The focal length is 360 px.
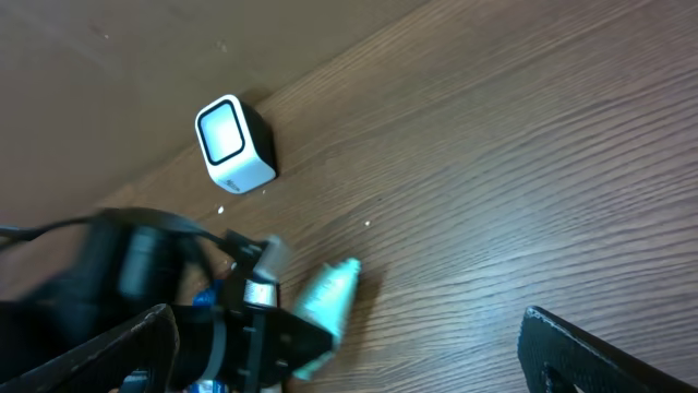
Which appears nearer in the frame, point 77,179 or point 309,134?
point 309,134

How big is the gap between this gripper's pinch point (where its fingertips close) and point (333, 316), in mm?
281

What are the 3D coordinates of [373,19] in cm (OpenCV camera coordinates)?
(4.1, -25.8, 51.7)

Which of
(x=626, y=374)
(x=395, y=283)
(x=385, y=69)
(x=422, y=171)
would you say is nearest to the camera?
(x=626, y=374)

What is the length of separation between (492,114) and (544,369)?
14.76 inches

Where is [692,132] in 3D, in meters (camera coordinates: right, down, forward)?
(0.312, -0.056, 0.316)

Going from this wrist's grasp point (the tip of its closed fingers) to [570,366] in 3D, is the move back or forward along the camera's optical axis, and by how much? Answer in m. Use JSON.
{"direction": "back", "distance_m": 0.021}

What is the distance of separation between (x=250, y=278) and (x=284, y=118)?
1.085 feet

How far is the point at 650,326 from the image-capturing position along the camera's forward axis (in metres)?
0.29

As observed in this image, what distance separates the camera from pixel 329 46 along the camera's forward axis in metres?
0.55

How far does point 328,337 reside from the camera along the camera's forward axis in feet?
1.13

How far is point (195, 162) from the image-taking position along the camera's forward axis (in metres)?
0.65

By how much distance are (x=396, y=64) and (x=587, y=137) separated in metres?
0.26

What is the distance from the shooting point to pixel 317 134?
0.53 meters

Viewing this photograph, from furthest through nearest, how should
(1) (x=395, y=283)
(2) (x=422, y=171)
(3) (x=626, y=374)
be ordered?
(2) (x=422, y=171), (1) (x=395, y=283), (3) (x=626, y=374)

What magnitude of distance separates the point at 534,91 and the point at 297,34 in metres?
0.33

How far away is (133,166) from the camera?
0.73 m

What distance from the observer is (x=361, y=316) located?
411 mm

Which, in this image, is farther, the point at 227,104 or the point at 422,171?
the point at 227,104

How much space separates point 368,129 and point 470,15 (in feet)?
0.66

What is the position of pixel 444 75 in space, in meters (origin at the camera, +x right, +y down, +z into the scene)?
(0.128, -0.154, 0.457)

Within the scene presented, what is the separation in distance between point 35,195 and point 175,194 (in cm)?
38.5

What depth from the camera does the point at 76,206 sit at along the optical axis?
83.5 centimetres

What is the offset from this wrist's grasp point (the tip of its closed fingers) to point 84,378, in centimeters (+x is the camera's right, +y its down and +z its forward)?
(-4.7, -0.2, -3.2)

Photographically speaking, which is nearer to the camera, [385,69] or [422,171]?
[422,171]

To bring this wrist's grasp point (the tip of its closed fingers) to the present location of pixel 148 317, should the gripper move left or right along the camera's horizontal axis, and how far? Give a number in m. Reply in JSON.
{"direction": "left", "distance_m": 0.047}

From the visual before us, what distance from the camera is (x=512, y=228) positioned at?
14.28 inches
